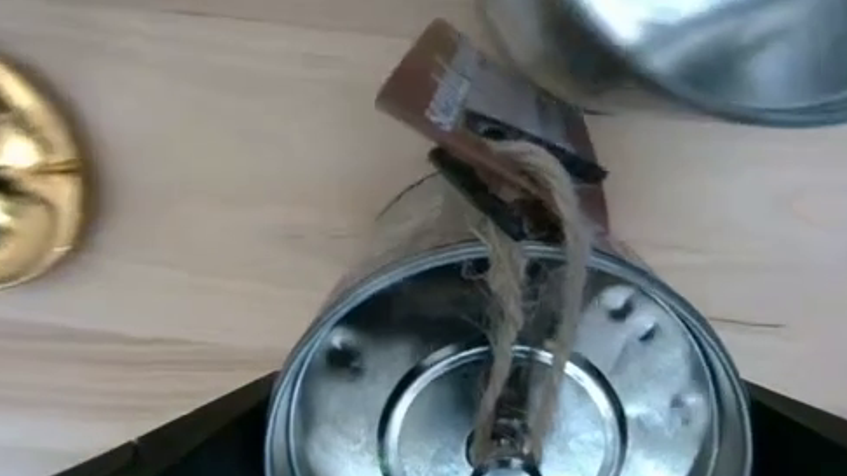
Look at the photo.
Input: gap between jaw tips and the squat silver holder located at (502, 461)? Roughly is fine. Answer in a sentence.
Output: The straight-line distance between the gripper tips and the squat silver holder located at (502, 461) is 2 cm.
